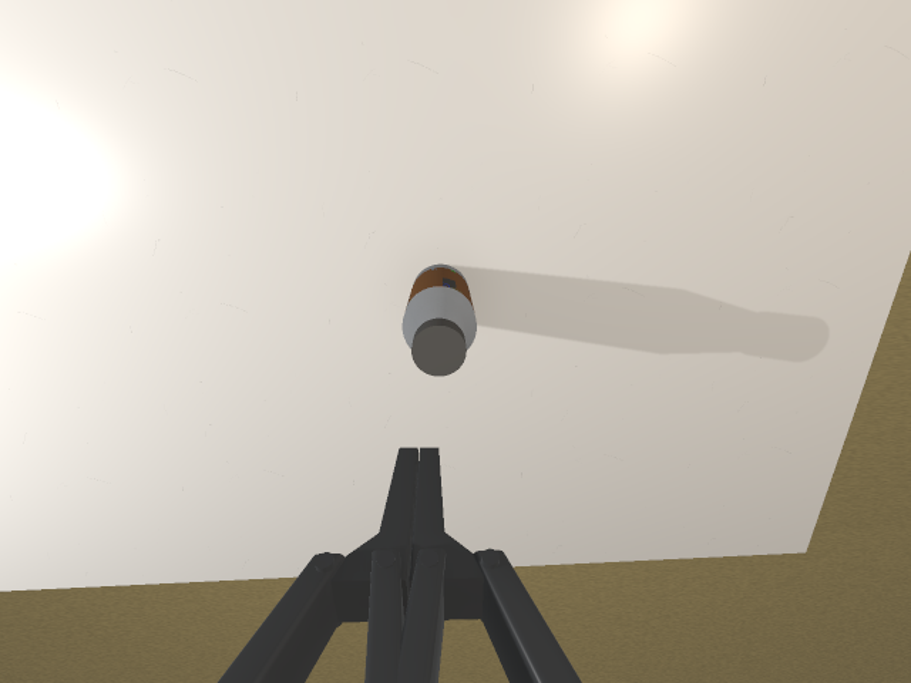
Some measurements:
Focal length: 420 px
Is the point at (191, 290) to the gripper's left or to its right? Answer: left
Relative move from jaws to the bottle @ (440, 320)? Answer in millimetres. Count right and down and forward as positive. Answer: [7, -17, 96]
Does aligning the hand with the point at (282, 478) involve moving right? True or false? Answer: False.
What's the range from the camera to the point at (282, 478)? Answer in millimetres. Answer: 413
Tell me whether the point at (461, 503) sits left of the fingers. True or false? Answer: False.
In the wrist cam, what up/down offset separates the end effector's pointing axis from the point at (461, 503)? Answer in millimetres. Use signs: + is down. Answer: 226
